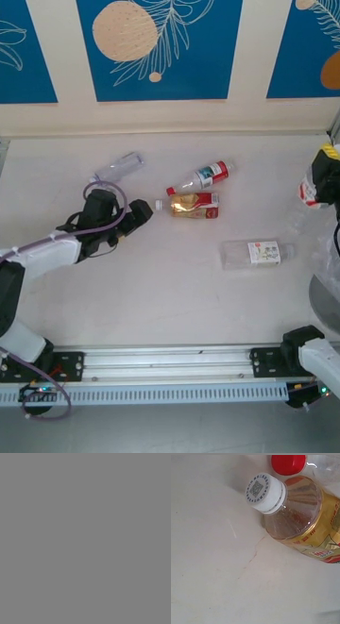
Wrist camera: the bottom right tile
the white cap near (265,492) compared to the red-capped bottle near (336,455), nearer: white cap
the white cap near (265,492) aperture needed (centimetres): 3
